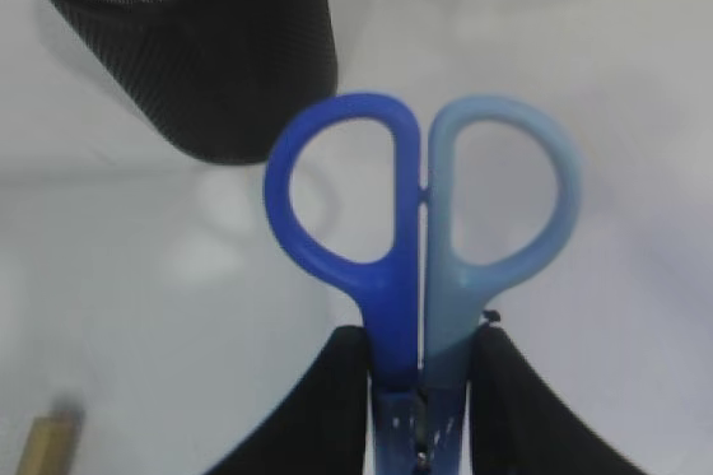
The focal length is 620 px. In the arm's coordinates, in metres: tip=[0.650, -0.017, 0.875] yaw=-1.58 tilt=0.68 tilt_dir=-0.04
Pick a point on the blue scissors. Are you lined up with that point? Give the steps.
Blue scissors: pixel (420, 397)
Spot straight below the gripper: (420, 371)
Gap right in the picture ~ 0.000 m
Gap up in the picture ~ -0.005 m
Picture right, in the arm's axes = (cos(yaw), sin(yaw)) = (cos(-1.58), sin(-1.58)) = (-0.009, -1.000)
Picture up, in the arm's axes = (-sin(yaw), cos(yaw)) = (1.000, -0.009)
Move = gap right * picture right + gap up * picture up = 0.000 * (-0.009, -1.000) + (-0.005) * (1.000, -0.009) = (-0.005, 0.000) m
Target = tip + move = (0.650, -0.017) + (-0.005, 0.000) = (0.645, -0.017) m
Distance to move = sqrt((-0.005)**2 + 0.000**2) = 0.005 m
Lined up (within 0.02 m)? 0.005 < 0.02, so yes
